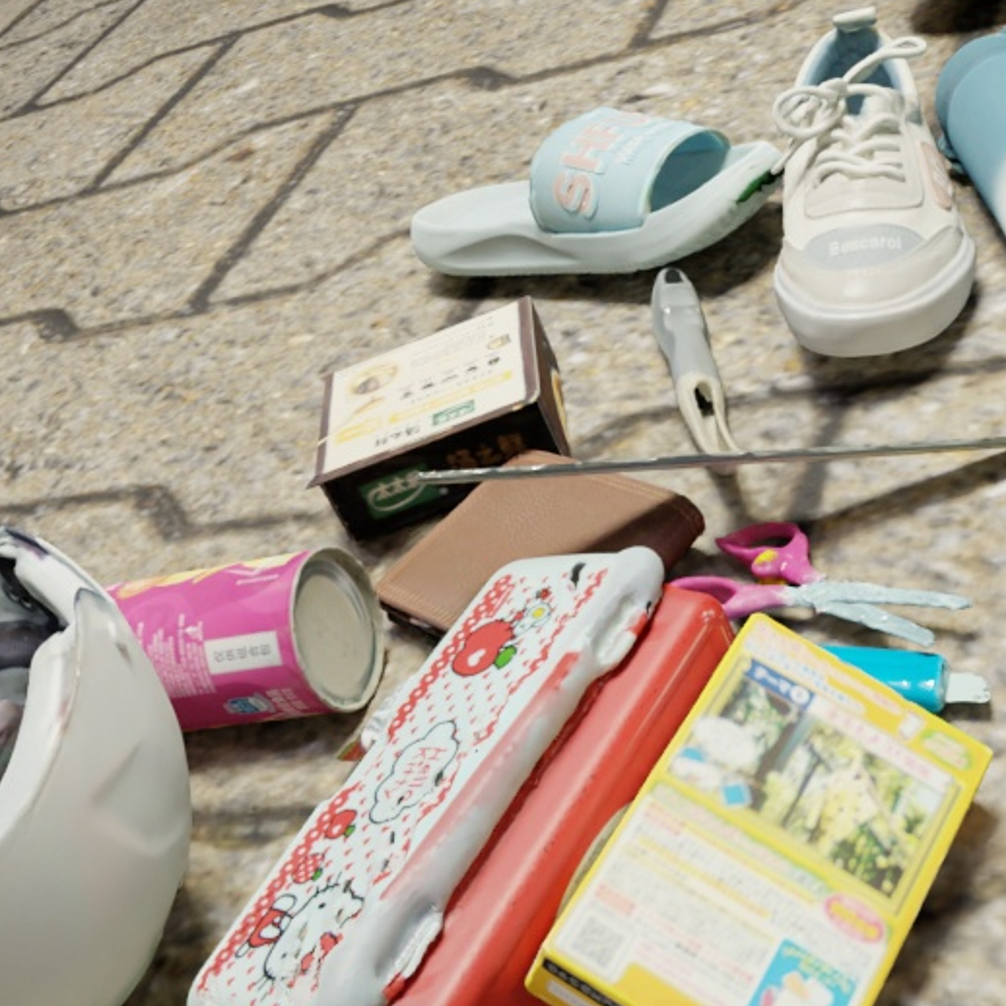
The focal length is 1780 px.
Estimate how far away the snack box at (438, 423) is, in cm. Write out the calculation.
Edge pixels: (307, 483), (560, 385)
Real size across the line of sight ~ 12.9 cm
Size in the image = sqrt((560 - 307)**2 + (483 - 385)**2) = 271 px
Depth = focal length * real size / size in the image = 1780 * 12.9 / 271 = 84.7 cm
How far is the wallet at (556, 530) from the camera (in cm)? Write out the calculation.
Edge pixels: (378, 594), (696, 504)
Real size across the line of sight ~ 13.7 cm
Size in the image = sqrt((696 - 378)**2 + (594 - 504)**2) = 330 px
Depth = focal length * real size / size in the image = 1780 * 13.7 / 330 = 73.9 cm
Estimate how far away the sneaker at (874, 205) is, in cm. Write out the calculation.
Edge pixels: (837, 16), (918, 346)
Real size across the line of sight ~ 15.7 cm
Size in the image = sqrt((918 - 837)**2 + (346 - 16)**2) = 340 px
Depth = focal length * real size / size in the image = 1780 * 15.7 / 340 = 82.2 cm
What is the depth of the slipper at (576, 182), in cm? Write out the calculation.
Edge pixels: (418, 210), (765, 203)
Real size across the line of sight ~ 18.6 cm
Size in the image = sqrt((765 - 418)**2 + (210 - 203)**2) = 347 px
Depth = focal length * real size / size in the image = 1780 * 18.6 / 347 = 95.4 cm
